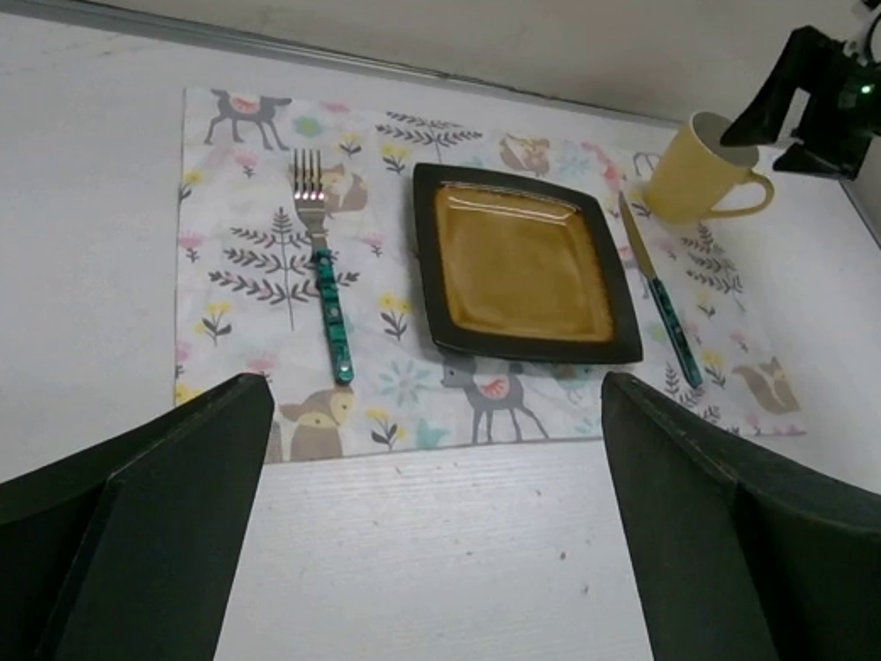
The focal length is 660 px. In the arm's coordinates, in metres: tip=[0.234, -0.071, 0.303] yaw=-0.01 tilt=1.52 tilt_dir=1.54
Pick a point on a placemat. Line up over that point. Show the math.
Placemat: at (246, 287)
Where the gripper would land: (276, 631)
Error right in the image ≈ -0.058 m
Error up in the image ≈ 0.232 m
Image right, in the arm's axes = (cos(yaw), sin(yaw)) = (cos(-0.01), sin(-0.01)) = (1.000, -0.010)
Image up, in the arm's axes = (-sin(yaw), cos(yaw)) = (0.010, 1.000)
Move = error right × image right + error up × image up = -0.058 × (1.000, -0.010) + 0.232 × (0.010, 1.000) = (-0.056, 0.233) m
Goal = tip + move = (0.234, -0.071) + (-0.056, 0.233) = (0.178, 0.162) m
Length of the move = √((-0.056)² + 0.233²) = 0.240 m
Lined up before moving (within 0.02 m)? 0.240 ≥ 0.02, so no
